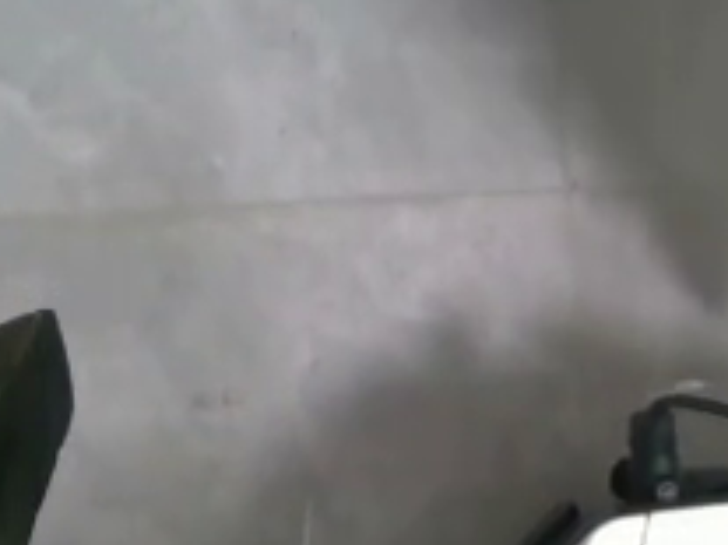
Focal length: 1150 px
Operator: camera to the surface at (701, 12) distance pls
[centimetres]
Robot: About 85.4 cm from the camera.
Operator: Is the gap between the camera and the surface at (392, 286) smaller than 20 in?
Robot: nope
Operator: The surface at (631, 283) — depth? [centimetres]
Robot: Estimated at 81.9 cm.
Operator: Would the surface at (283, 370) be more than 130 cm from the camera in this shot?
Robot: nope
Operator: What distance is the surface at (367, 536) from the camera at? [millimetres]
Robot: 788 mm.
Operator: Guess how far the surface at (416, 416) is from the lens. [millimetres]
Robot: It's roughly 800 mm from the lens.
